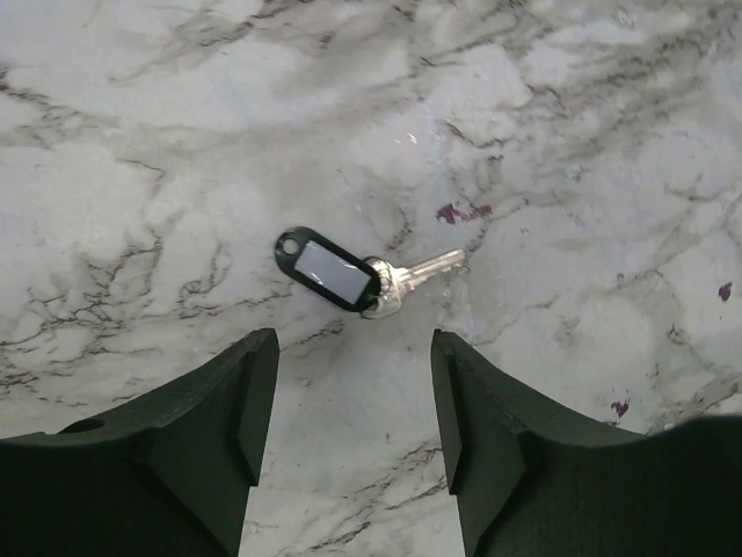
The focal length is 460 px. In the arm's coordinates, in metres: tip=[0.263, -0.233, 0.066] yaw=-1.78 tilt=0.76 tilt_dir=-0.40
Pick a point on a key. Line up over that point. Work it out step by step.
Key: pixel (400, 281)
Going straight down, the gripper lands at: (338, 312)
Gap right in the image ~ 0.027 m
Gap up in the image ~ 0.013 m
Image right, in the arm's axes = (cos(yaw), sin(yaw)) = (cos(-1.78), sin(-1.78)) = (-0.208, -0.978)
Image up, in the arm's axes = (-sin(yaw), cos(yaw)) = (0.978, -0.208)
Move = gap right * image right + gap up * image up = 0.027 * (-0.208, -0.978) + 0.013 * (0.978, -0.208) = (0.007, -0.029) m
New position = tip + move = (0.263, -0.233) + (0.007, -0.029) = (0.270, -0.262) m
Length of the move = sqrt(0.007**2 + (-0.029)**2) = 0.030 m
Lined up to begin with (within 0.02 m)? 0.030 >= 0.02, so no
